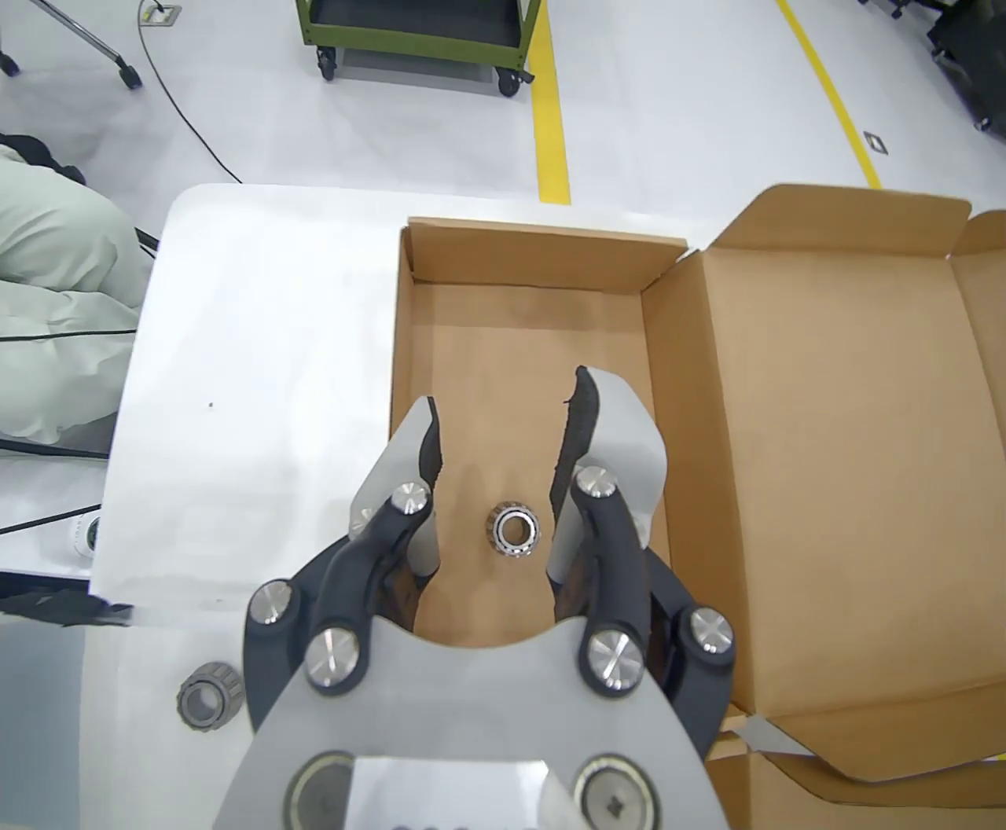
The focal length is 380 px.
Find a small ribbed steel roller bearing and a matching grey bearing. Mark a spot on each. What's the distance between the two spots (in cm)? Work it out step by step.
Small ribbed steel roller bearing: at (512, 530), depth ≈ 26.6 cm
Matching grey bearing: at (206, 697), depth ≈ 21.8 cm
Difference across the image ≈ 21.2 cm
Depth difference = 26.6 - 21.8 = 4.8 cm
Total distance = √(difference across the image² + depth difference²) = √(21.2² + 4.8²) = 21.7 cm
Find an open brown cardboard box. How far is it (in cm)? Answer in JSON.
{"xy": [541, 252], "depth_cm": 27.3}
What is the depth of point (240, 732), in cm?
22.4
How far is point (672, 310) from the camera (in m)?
0.286
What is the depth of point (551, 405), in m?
0.293
